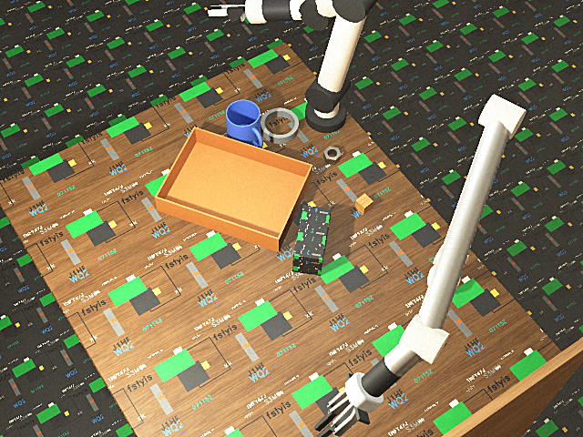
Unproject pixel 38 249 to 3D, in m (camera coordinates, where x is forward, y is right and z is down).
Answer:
(1.959, -0.579, 0.072)

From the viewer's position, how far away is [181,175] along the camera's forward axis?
207.2 centimetres

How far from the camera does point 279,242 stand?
193.5 centimetres

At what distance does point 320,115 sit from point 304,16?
0.830 ft

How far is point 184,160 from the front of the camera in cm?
208.2

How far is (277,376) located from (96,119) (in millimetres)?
1532

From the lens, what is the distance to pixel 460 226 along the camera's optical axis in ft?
4.410

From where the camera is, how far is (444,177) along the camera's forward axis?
9.560 ft

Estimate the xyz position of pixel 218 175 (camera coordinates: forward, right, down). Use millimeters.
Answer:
(2074, -178, -105)

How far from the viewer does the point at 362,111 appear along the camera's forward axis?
3057 mm

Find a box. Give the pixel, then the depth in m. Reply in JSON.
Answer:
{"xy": [311, 240], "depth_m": 1.897}

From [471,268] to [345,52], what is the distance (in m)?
0.568

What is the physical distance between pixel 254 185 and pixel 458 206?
78.6 centimetres

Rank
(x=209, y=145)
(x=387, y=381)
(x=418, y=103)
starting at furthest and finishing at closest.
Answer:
(x=418, y=103) → (x=209, y=145) → (x=387, y=381)

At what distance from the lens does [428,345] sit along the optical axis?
1.293m

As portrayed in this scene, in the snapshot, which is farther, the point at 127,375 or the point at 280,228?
the point at 280,228

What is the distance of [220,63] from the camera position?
3.163m

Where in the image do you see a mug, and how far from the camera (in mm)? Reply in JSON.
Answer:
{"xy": [244, 117], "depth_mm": 2135}

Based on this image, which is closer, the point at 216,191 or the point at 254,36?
the point at 216,191
